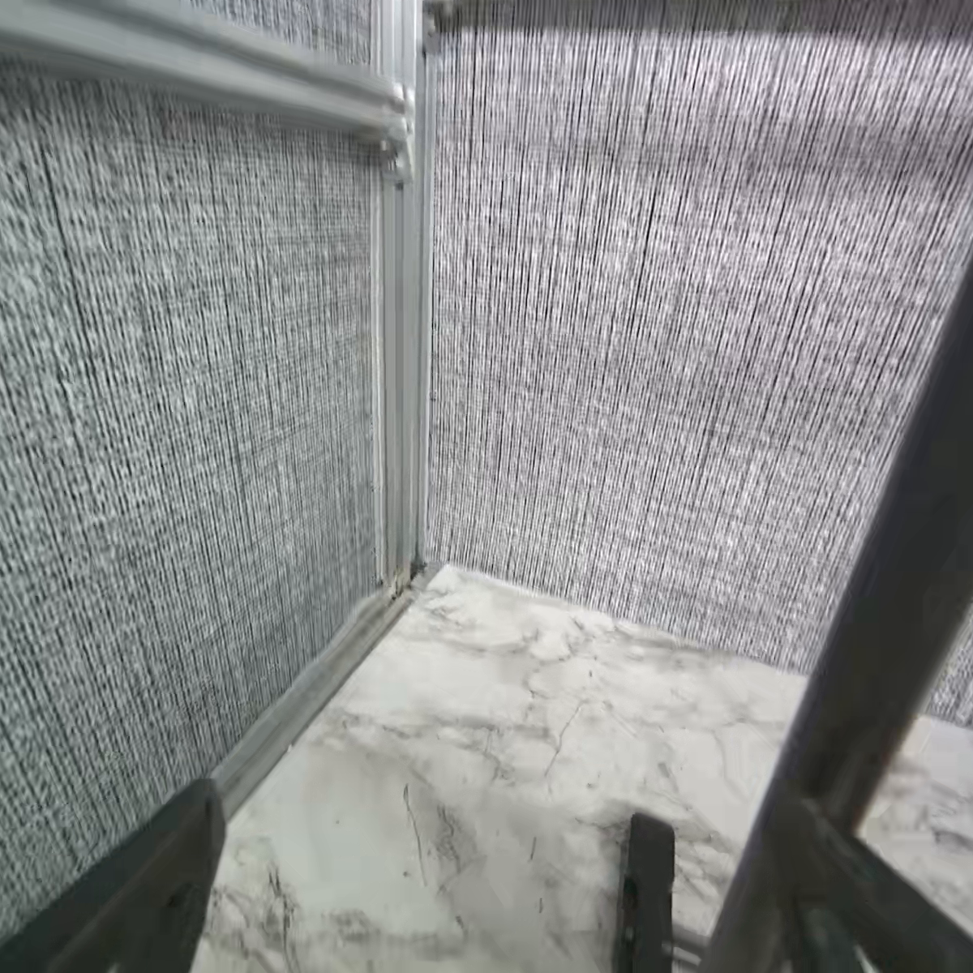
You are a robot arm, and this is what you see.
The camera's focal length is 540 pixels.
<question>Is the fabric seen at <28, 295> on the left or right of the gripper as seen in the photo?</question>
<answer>Left</answer>
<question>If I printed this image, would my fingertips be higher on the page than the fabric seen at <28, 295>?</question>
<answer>No</answer>
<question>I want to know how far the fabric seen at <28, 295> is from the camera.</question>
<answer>~244 mm</answer>
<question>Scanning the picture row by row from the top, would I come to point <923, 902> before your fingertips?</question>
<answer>No</answer>
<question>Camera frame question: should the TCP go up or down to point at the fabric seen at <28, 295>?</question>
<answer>Up</answer>
